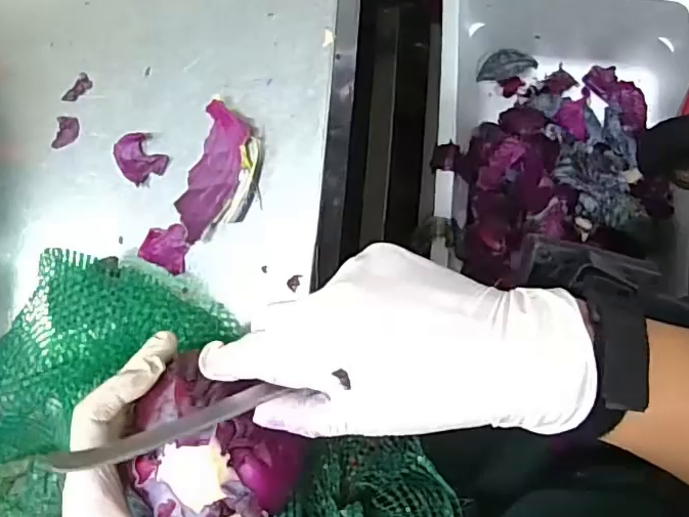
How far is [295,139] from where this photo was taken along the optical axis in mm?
403

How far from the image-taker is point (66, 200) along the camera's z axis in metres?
0.455

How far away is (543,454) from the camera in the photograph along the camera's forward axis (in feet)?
1.662

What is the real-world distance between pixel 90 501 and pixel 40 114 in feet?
1.118

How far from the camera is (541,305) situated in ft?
0.807

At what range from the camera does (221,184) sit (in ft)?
1.345

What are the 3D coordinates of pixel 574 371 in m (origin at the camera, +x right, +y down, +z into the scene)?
(0.091, 0.042, 0.231)

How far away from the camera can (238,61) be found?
0.417m

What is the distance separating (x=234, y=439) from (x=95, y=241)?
23.4 cm

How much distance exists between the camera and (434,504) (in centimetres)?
40.0

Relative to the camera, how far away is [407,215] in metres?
1.029

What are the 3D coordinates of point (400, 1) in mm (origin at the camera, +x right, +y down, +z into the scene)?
(107, -446, 1031)

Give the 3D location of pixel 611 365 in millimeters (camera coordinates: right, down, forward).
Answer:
(105, 39, 226)

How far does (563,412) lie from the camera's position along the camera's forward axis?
23.4 centimetres
